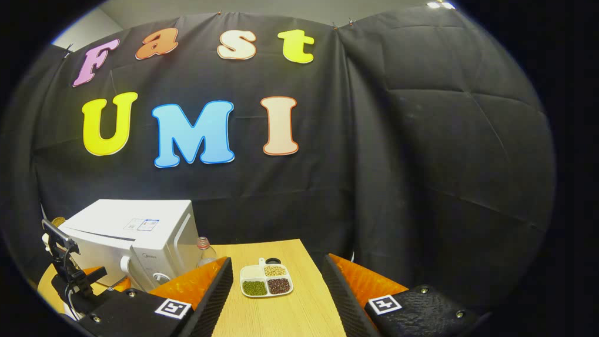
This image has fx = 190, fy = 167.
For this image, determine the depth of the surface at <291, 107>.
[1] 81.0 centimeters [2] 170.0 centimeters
[1] 81.0 centimeters
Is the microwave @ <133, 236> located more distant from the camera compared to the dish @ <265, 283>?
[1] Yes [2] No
[2] No
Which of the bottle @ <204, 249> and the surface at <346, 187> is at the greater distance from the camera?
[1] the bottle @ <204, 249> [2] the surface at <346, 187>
[2] the surface at <346, 187>
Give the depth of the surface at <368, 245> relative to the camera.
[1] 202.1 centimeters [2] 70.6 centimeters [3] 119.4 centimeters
[2] 70.6 centimeters
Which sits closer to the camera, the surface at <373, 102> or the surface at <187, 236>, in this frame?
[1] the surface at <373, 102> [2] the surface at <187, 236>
[2] the surface at <187, 236>
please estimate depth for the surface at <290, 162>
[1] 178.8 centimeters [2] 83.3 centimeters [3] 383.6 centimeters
[2] 83.3 centimeters
